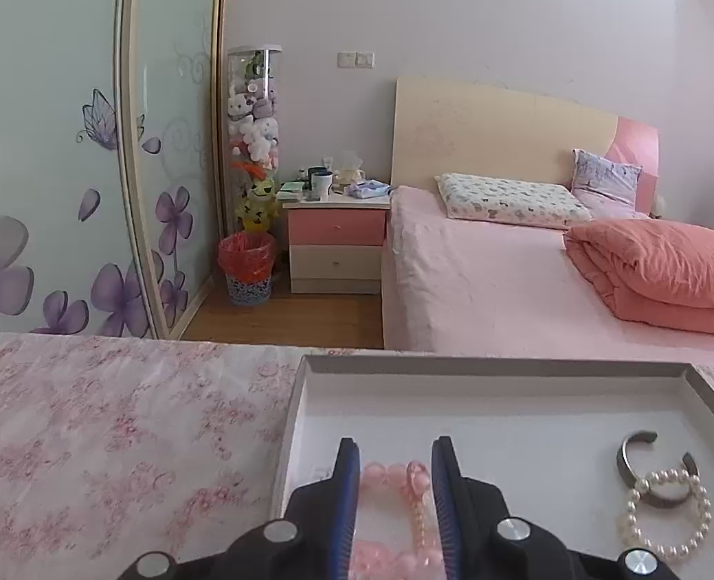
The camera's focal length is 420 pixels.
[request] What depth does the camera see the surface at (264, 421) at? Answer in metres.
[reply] 0.268 metres
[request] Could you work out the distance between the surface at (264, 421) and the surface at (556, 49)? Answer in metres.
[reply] 2.245 metres
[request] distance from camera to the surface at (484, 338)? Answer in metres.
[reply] 0.916 metres
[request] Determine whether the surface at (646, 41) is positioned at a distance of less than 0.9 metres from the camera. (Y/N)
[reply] N
